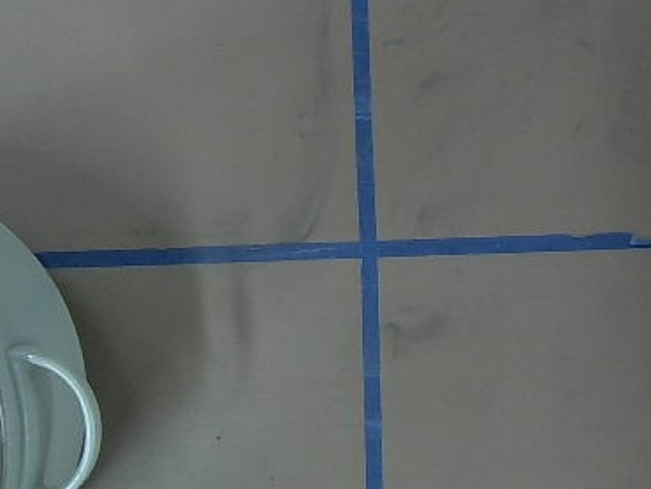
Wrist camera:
Tell me the distance from the viewpoint to pixel (402, 322). A rough figure will do.
=> 19 inches.
Does pixel (268, 275) fall at a range of less than 30 inches from the camera?
=> Yes.
Depth to pixel (630, 467), please. A rough figure will do.
=> 19 inches.
Pixel (569, 227) closer than 14 inches to the lens?
=> No.
So how far away from us is pixel (248, 115) in this picture? A rough figure will do.
=> 19 inches.
What depth would a depth sensor at the camera report for pixel (421, 354)? A rough figure will do.
=> 19 inches.
need distance pixel (373, 23) to pixel (569, 227)
A rough figure will do.
=> 6 inches.
Estimate the camera's range to pixel (373, 23). A rough figure will do.
=> 19 inches.
